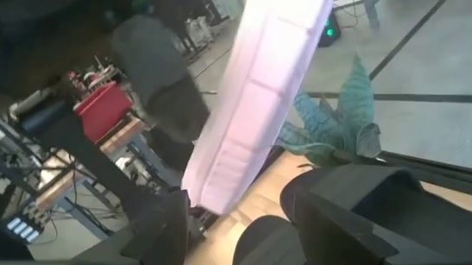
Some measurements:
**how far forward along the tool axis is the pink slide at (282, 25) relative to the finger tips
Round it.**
The pink slide at (282, 25): 2 cm.

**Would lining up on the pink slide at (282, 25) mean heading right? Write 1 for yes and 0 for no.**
1

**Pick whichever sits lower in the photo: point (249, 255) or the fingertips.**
In the photo, point (249, 255) appears lower than the fingertips.

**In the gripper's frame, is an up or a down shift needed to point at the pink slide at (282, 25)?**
Move the gripper up.

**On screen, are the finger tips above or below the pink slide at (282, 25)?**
The finger tips appear below the pink slide at (282, 25) in the image.

